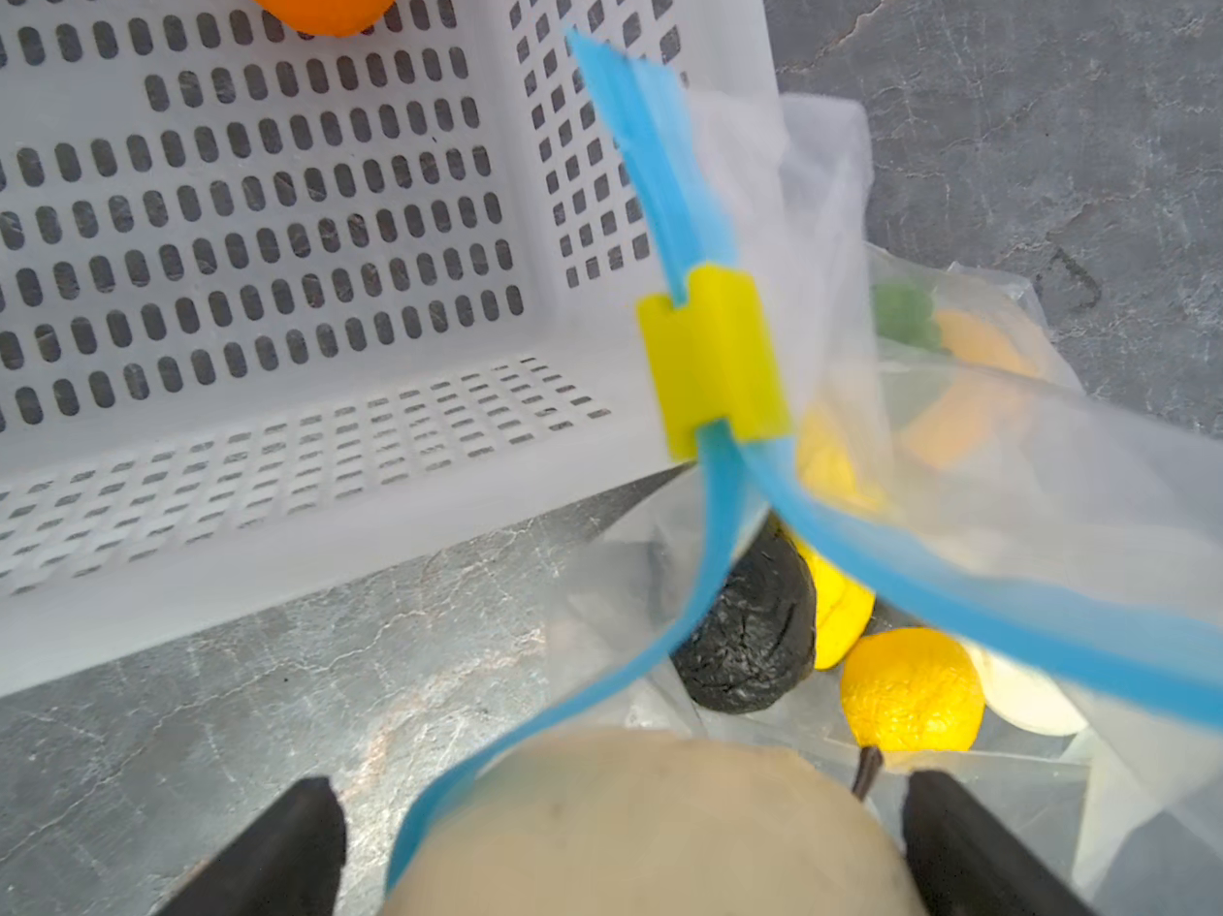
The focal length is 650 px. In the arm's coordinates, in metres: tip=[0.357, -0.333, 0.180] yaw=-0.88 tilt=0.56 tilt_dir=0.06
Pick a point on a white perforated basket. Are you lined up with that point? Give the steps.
White perforated basket: at (69, 529)
Spot straight below the gripper: (603, 824)
Gap right in the image ≈ -0.099 m
Gap up in the image ≈ 0.031 m
Image right, in the arm's axes = (cos(yaw), sin(yaw)) = (cos(-0.88), sin(-0.88)) = (0.637, -0.771)
Image up, in the arm's axes = (-sin(yaw), cos(yaw)) = (0.771, 0.637)
Move = gap right × image right + gap up × image up = -0.099 × (0.637, -0.771) + 0.031 × (0.771, 0.637) = (-0.039, 0.096) m
Goal = tip + move = (0.357, -0.333) + (-0.039, 0.096) = (0.318, -0.237) m
Length of the move = √((-0.039)² + 0.096²) = 0.104 m
Lined up (within 0.02 m)? 0.104 ≥ 0.02, so no
